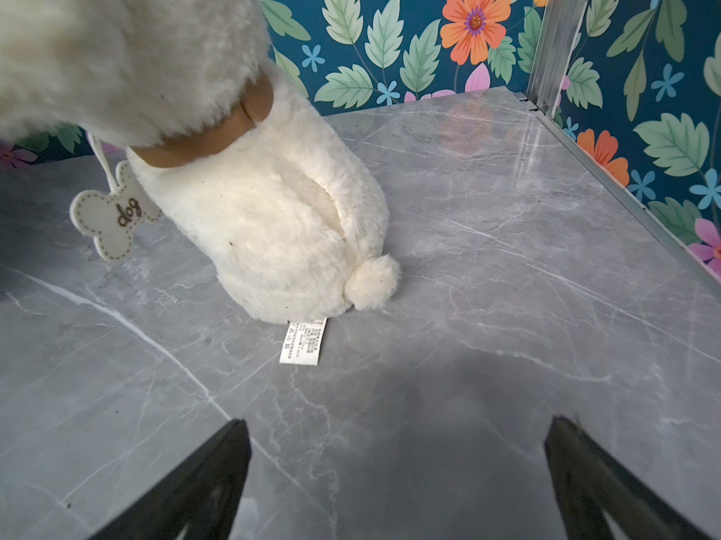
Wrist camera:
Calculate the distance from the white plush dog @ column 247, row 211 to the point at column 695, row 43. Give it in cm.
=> 37.9
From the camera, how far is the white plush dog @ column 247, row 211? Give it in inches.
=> 5.8
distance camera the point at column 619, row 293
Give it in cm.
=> 19.4
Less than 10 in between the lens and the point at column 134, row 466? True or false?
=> true
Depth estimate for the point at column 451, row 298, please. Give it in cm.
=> 20.7
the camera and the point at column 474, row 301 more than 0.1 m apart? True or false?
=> true
